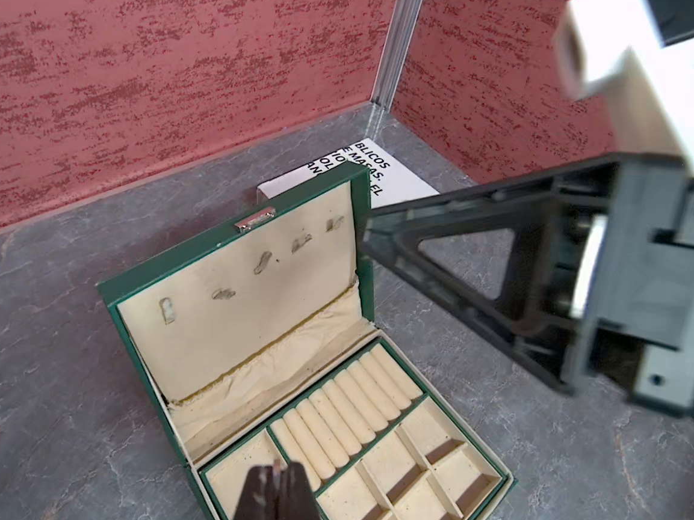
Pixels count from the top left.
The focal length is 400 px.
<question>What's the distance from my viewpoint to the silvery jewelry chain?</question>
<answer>I can't see the silvery jewelry chain here.</answer>
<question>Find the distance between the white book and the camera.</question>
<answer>Estimated at 63.6 centimetres.</answer>
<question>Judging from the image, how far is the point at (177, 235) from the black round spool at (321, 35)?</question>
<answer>I'd need a view that shows the black round spool, and this one doesn't.</answer>
